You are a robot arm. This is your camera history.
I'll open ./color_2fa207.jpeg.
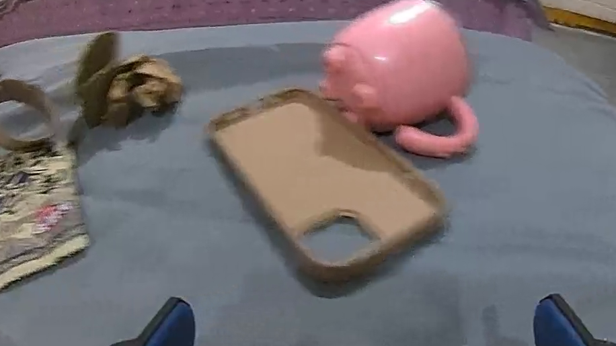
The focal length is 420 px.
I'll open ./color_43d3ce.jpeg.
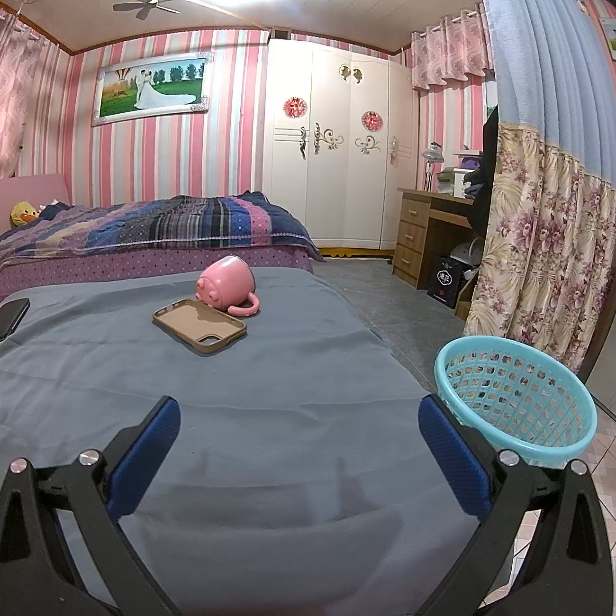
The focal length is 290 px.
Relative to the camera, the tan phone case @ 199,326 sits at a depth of 38.6 cm.
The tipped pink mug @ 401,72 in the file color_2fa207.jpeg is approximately 9.3 cm in width.
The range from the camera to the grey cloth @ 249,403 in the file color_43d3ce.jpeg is 26.5 cm.
